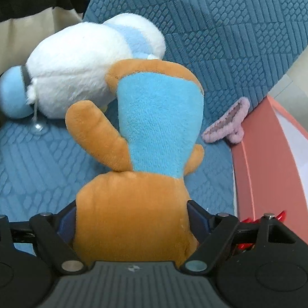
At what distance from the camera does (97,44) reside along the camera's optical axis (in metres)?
0.19

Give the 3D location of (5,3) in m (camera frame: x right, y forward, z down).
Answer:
(-0.159, 0.140, -0.170)

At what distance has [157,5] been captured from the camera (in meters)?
0.28

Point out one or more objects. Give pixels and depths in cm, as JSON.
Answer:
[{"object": "blue cushion", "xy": [23, 169], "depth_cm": 19.3}, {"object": "pink box", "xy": [272, 169], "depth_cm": 29.4}]

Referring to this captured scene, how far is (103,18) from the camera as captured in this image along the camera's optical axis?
290 mm

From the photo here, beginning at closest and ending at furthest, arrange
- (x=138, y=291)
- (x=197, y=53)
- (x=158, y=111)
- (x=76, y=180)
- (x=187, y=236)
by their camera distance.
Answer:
(x=138, y=291) < (x=187, y=236) < (x=158, y=111) < (x=76, y=180) < (x=197, y=53)

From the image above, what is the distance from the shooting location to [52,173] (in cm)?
20.8

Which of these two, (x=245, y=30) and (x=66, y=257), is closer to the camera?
(x=66, y=257)

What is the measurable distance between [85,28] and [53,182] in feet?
0.56

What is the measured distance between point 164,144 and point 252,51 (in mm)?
287

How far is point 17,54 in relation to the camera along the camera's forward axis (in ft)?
0.66

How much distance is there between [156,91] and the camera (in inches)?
5.96

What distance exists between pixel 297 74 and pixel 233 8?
219 millimetres

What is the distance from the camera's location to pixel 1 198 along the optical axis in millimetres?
164

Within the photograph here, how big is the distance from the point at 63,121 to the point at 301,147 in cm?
55.8

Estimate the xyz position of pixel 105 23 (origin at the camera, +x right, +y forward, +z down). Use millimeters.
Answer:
(-67, 266, -198)

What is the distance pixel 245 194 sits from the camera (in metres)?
0.33

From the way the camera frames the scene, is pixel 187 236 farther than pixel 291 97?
No
